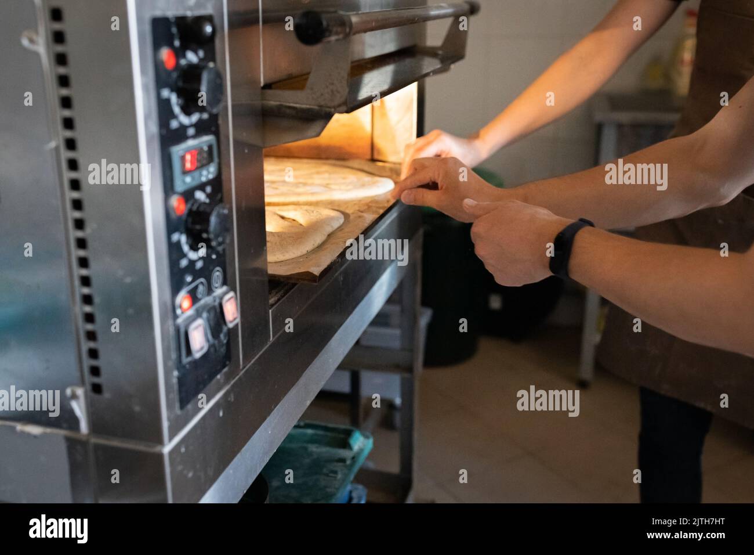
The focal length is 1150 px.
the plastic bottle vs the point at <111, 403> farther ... the plastic bottle
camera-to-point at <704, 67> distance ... 6.6 feet
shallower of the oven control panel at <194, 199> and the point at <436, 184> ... the oven control panel at <194, 199>
